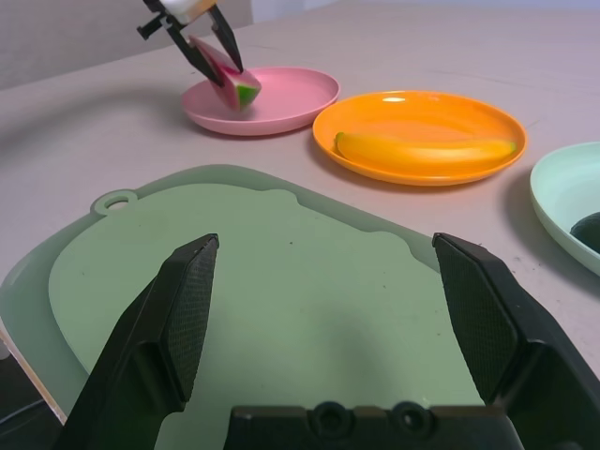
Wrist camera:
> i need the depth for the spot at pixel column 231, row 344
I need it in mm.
204 mm from the camera.
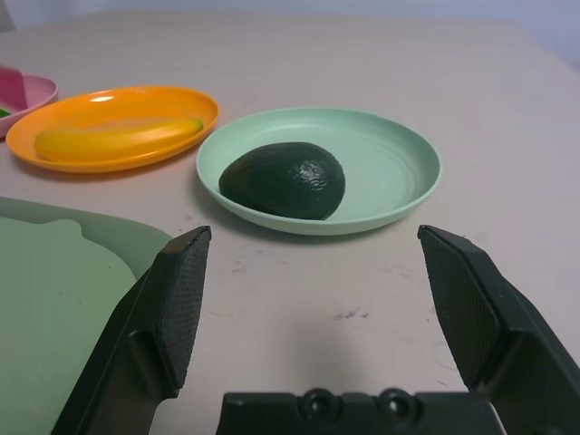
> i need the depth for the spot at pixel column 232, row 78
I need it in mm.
525 mm from the camera.
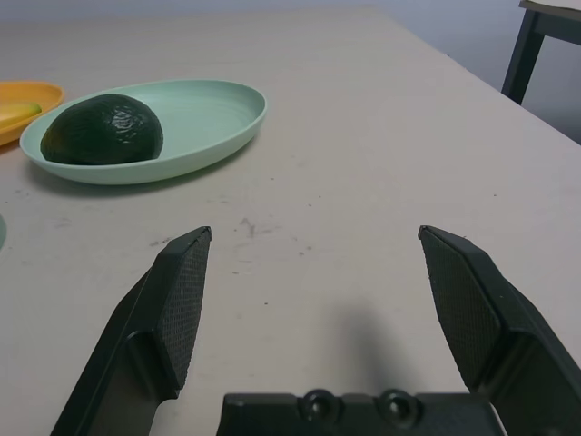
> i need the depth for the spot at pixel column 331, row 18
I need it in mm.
738 mm from the camera.
